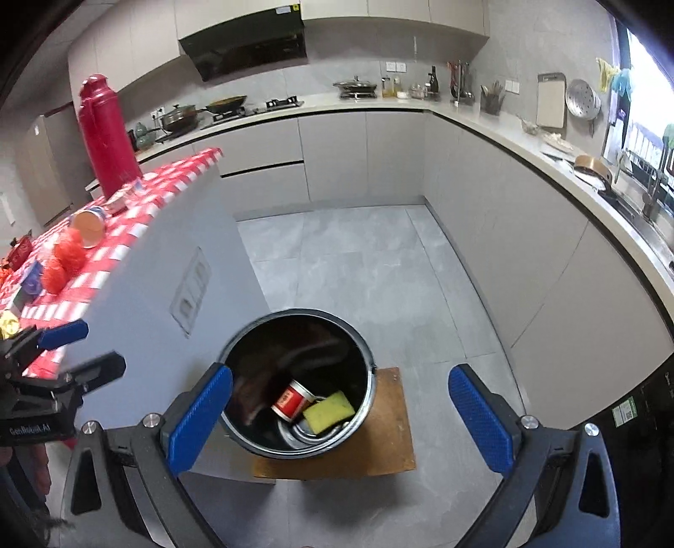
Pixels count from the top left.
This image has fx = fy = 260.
What depth does the camera see the red-and-white cup at (290,399) at (metres)? Tell me briefly.
Roughly 0.50 m from the viewpoint.
Is distance camera to the black bucket at (370,371) smaller than 0.14 m? (Y/N)
N
Which object lies further away from the lens, the island at (168,295) or the yellow sponge at (328,412)? Tell me briefly.
Looks like the yellow sponge.
Estimate the distance from the camera to point (419,116). I need it in metres. Tell me briefly.
Roughly 1.37 m.
Estimate the camera's range to point (460,306). I need it in metres. Tell me briefly.
The depth is 1.22 m.
What's the straight distance from the red-and-white cup at (290,399) over to point (419,116) (metres)? Tell me briefly.
Best guess: 1.74 m.
Distance from camera to point (325,275): does it exceed 0.8 m? (Y/N)
Y
